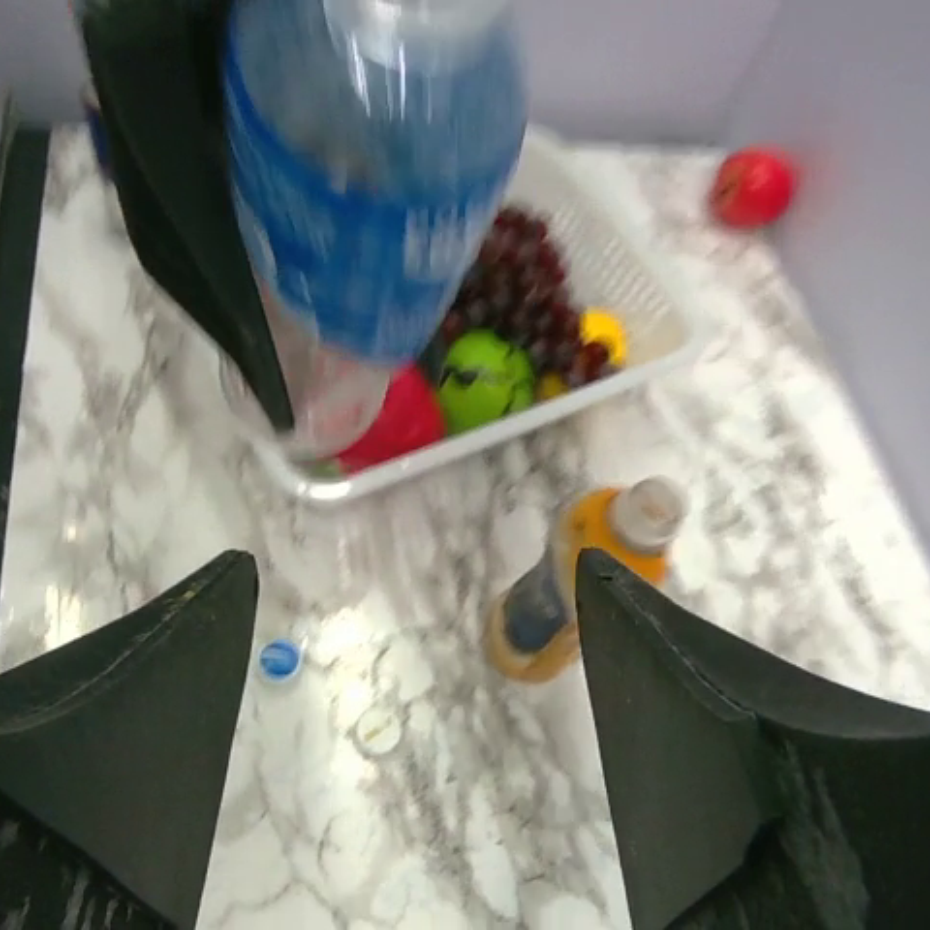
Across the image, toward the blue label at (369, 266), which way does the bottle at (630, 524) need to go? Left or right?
left

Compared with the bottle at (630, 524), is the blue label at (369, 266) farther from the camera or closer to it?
closer

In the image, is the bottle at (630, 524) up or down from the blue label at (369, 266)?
down

